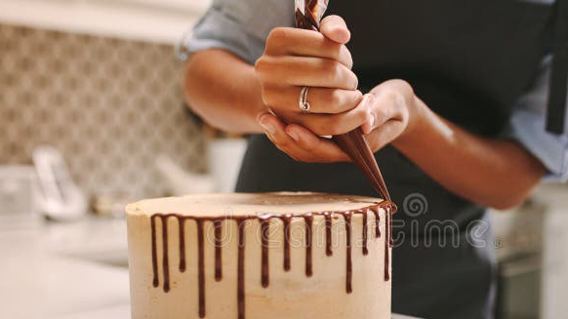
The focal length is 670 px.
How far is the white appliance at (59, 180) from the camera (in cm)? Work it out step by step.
Endpoints: (54, 147), (64, 221)
True size ≈ 25.8 cm
Apparent size = sqrt((64 - 54)^2 + (221 - 147)^2) = 75 px
Distance from the camera = focal length * true size / apparent size = 670 * 25.8 / 75 = 230.5 cm
